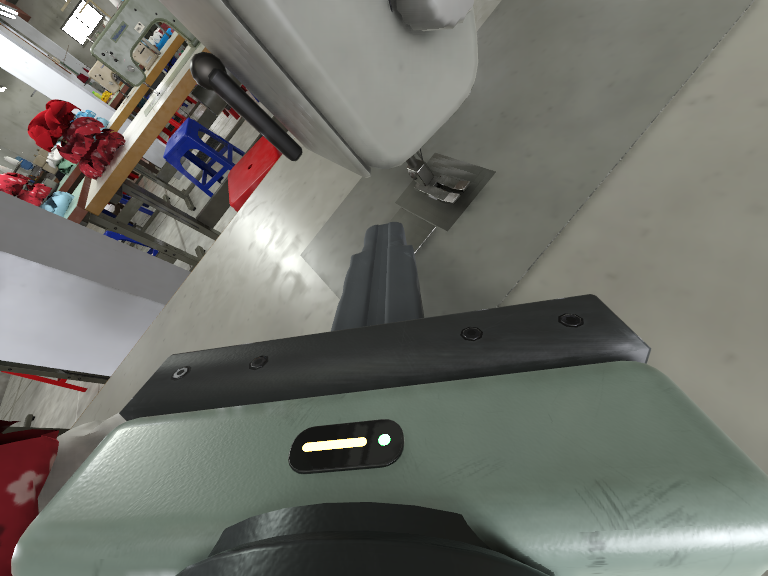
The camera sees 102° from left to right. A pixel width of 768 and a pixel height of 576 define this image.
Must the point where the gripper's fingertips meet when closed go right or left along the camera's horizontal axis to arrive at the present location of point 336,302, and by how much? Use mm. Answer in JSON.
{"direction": "left", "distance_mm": 39}

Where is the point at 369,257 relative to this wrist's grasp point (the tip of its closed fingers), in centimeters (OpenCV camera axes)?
(-0.9, 1.3, -4.4)

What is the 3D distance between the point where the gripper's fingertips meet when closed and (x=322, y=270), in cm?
9.6

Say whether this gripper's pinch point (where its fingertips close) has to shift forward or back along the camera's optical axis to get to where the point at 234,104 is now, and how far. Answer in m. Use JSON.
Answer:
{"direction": "back", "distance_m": 0.040}

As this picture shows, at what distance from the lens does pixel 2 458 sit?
0.179 meters

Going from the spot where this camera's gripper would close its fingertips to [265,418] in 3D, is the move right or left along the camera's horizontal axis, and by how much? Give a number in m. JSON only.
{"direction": "left", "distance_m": 0.025}

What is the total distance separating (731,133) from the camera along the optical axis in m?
0.142

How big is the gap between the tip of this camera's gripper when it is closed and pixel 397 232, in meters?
0.023

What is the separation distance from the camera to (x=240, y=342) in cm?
28.8

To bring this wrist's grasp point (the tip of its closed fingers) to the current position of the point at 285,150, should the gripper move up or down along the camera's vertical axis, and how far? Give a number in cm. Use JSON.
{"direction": "up", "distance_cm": 4.7}

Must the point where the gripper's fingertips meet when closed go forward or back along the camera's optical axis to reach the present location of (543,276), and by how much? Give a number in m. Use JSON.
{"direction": "back", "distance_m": 0.022}

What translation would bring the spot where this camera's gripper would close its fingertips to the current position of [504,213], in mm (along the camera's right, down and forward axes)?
(71, -18, 4)

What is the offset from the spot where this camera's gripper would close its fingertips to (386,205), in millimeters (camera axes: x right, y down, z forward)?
(0, -40, 66)

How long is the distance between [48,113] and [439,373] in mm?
1852

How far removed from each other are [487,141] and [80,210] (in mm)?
1957

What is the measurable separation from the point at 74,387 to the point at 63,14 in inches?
498.20

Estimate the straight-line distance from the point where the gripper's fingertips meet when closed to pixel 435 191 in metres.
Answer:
0.065

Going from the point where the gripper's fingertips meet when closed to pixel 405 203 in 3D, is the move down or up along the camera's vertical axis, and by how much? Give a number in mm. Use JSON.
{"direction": "up", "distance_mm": 38}

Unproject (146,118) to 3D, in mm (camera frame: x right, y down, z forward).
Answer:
(-1001, -714, 1307)

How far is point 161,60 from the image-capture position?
2219 millimetres
